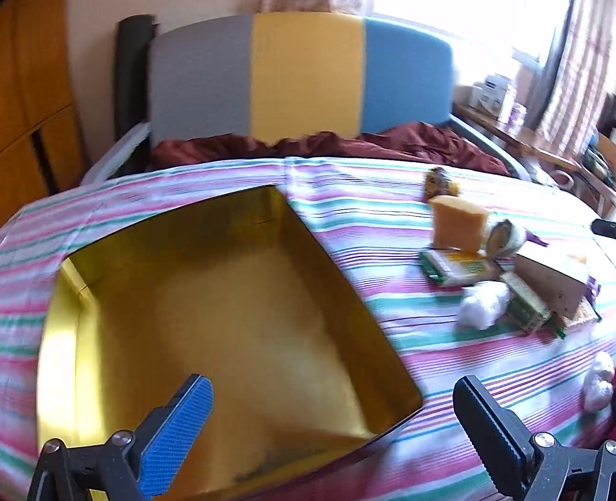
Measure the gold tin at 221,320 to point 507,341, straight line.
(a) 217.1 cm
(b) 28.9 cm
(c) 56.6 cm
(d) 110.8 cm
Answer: b
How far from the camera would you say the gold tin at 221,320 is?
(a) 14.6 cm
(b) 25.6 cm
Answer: b
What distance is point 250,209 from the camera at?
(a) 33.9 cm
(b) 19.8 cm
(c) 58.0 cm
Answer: a
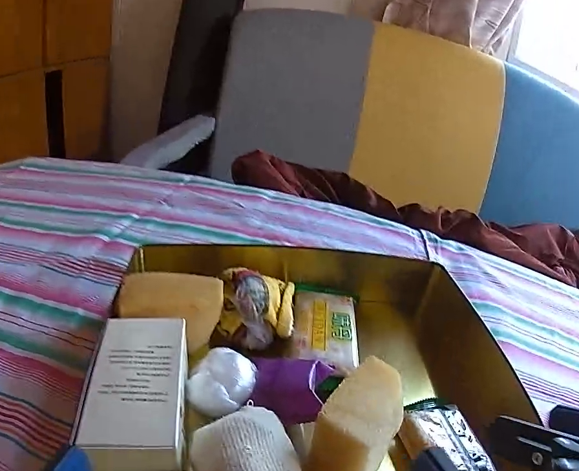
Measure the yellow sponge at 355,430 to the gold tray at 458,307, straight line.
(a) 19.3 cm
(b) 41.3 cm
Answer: a
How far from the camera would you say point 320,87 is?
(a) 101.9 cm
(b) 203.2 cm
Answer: a
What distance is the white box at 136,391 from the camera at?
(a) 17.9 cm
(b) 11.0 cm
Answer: a
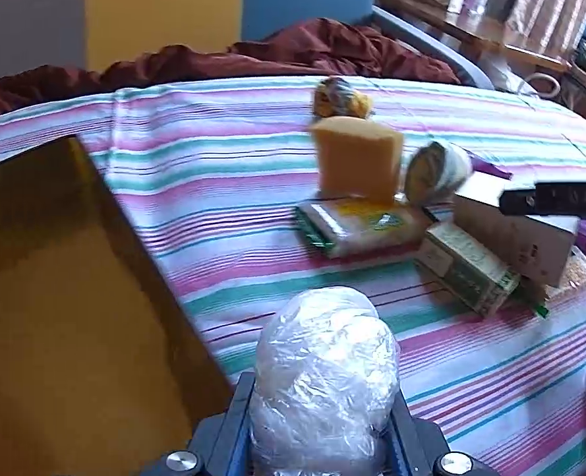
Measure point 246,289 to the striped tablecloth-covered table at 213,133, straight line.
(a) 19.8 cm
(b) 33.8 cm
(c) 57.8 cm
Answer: a
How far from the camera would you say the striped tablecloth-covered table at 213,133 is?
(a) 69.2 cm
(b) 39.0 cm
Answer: b
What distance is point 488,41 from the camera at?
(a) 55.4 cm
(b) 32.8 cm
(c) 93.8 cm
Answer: c
